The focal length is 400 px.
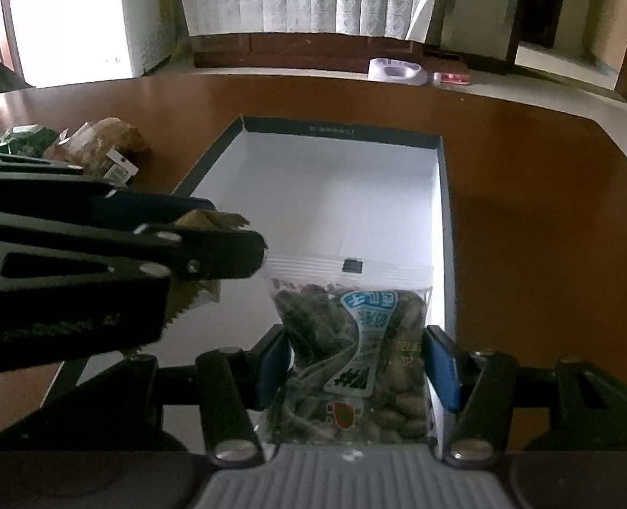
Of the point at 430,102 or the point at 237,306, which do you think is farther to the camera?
the point at 430,102

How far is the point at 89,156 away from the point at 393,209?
10.66 inches

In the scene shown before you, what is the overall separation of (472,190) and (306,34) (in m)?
1.65

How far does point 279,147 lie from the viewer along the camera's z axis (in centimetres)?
32.6

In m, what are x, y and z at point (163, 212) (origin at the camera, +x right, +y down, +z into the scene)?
(-0.060, -0.016, 0.153)

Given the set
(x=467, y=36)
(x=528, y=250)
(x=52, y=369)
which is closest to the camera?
(x=52, y=369)

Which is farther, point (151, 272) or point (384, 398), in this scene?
point (384, 398)

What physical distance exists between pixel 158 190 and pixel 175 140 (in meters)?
0.09

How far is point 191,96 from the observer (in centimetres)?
45.6

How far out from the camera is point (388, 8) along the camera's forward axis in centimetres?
146.8

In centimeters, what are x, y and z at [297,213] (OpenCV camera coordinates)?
(-1.2, -2.9, 28.5)

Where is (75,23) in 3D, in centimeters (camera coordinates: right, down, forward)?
(-124.5, -113.3, 150.7)

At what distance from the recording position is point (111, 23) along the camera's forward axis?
59.57 inches

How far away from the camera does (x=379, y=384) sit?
0.381 ft

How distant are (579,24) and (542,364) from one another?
3645mm

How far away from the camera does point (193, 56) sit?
1825mm

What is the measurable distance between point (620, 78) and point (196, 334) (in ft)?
9.46

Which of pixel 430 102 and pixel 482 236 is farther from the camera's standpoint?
pixel 430 102

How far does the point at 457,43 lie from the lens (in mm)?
1847

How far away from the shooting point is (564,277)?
9.42 inches

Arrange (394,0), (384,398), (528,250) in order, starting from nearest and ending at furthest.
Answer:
(384,398)
(528,250)
(394,0)

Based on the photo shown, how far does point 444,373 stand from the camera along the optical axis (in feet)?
0.33
